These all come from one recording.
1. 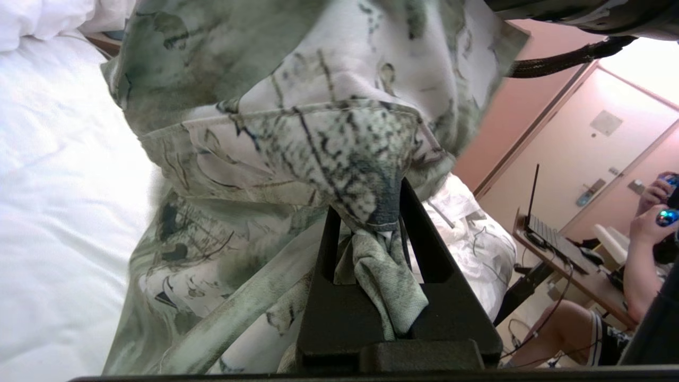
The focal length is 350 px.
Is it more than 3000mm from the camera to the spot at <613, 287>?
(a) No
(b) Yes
a
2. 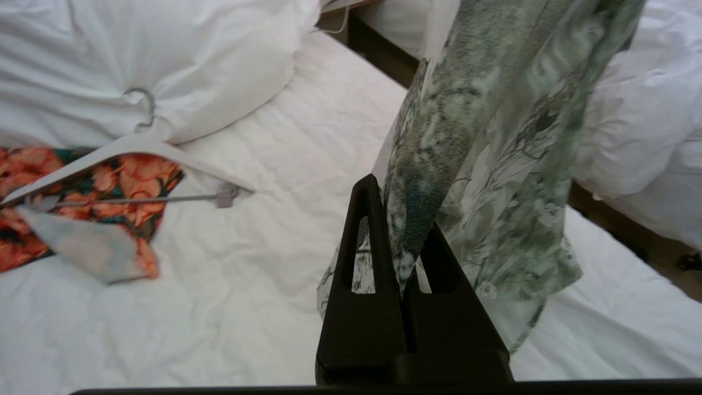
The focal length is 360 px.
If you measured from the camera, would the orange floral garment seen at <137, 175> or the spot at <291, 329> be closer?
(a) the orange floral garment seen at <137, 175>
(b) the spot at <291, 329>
b
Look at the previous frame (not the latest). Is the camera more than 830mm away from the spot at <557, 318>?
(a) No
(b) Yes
b
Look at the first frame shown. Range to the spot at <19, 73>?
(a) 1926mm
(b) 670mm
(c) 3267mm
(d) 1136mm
b
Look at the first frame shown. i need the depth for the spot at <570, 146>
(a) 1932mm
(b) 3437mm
b
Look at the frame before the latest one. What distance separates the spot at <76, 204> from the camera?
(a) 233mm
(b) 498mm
b
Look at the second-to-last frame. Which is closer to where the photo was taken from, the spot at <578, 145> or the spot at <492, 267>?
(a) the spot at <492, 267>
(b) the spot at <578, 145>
a
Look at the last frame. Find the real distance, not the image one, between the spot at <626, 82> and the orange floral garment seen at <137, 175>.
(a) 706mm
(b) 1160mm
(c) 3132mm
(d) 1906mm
b
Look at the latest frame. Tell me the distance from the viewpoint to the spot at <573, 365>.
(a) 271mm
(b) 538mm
b
